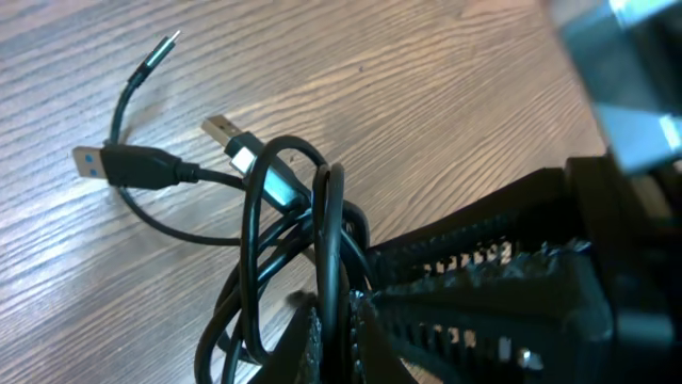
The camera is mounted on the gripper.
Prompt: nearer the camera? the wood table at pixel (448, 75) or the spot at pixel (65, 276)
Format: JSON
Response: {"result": "spot at pixel (65, 276)"}

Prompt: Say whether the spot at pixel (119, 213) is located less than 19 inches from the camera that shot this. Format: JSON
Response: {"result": true}

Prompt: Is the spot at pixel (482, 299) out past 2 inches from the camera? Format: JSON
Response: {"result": true}

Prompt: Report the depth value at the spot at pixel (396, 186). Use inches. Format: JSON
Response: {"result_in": 15.3}

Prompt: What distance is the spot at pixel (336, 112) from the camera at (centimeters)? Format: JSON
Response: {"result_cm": 35.8}

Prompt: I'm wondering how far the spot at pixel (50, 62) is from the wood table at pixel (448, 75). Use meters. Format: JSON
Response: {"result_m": 0.407}

